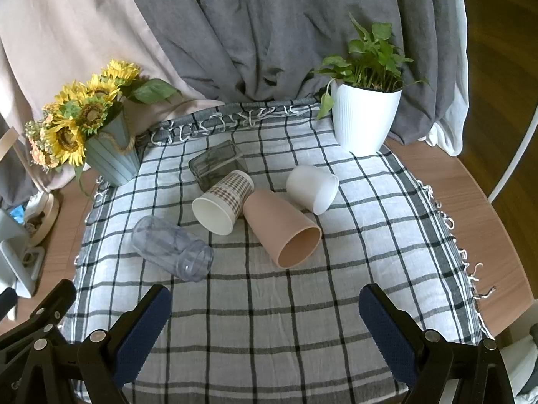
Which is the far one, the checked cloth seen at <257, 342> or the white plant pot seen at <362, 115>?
It would be the white plant pot.
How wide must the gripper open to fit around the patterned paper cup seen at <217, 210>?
6 cm wide.
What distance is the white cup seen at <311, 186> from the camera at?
Depth: 34 cm.
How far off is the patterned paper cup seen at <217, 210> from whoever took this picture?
It's 33 cm away.
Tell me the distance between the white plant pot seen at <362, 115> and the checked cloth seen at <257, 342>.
Straight line: 40 cm.
